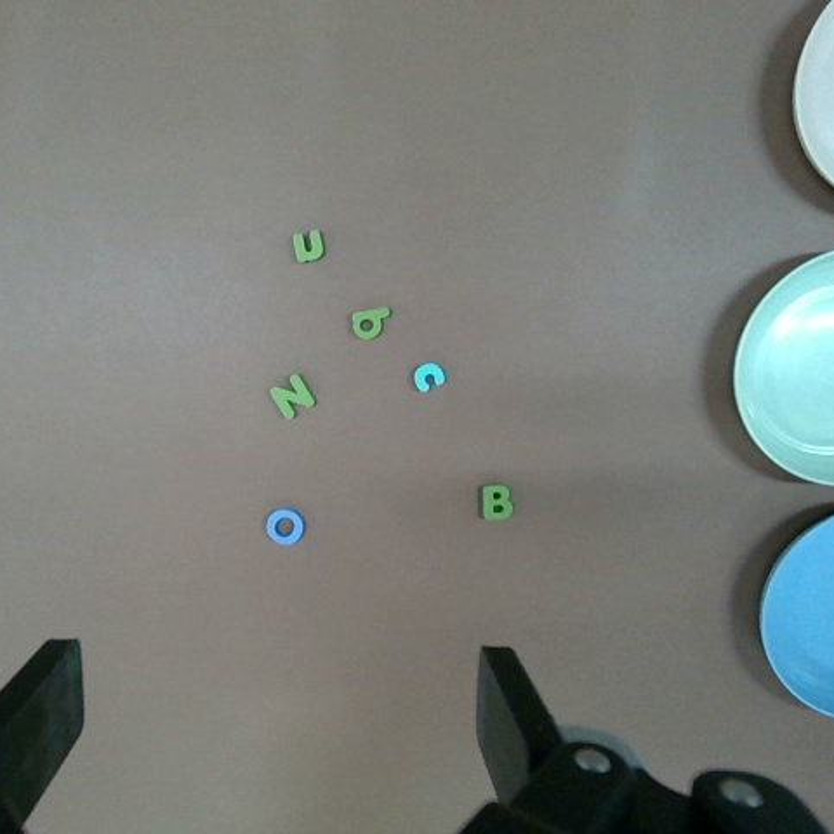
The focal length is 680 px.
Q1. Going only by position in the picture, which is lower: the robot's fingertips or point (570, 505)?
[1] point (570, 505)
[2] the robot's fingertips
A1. 2

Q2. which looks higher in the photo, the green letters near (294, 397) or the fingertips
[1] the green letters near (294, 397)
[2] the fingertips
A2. 1

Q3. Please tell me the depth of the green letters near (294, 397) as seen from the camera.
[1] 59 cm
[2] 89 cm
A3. 1

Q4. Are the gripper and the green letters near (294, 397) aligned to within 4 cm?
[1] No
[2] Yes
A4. 1

